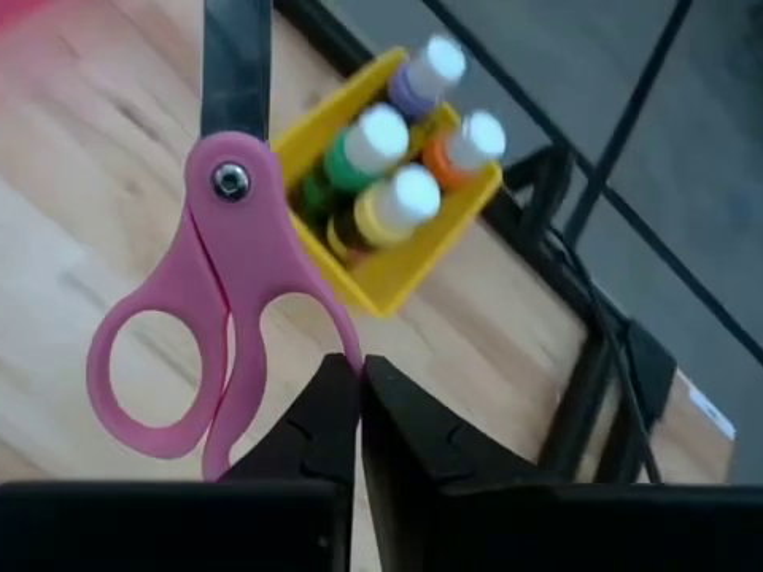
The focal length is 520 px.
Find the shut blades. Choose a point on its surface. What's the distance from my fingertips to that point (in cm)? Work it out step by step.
Where the fingertips would meet: pixel (360, 378), depth ≈ 10.9 cm
Shut blades: pixel (237, 64), depth ≈ 8.8 cm
Ahead = object depth − fingertip depth = 8.8 − 10.9 = -2.1 cm
Right of the fingertips ≈ -2.3 cm
Down from the fingertips ≈ -5.7 cm
Total distance = √(ahead² + right² + down²) = √((-2.1)² + (-2.3)² + (-5.7)²) = 6.5 cm
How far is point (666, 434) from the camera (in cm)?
43.6
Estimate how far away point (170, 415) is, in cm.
28.2
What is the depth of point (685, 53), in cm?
241.7
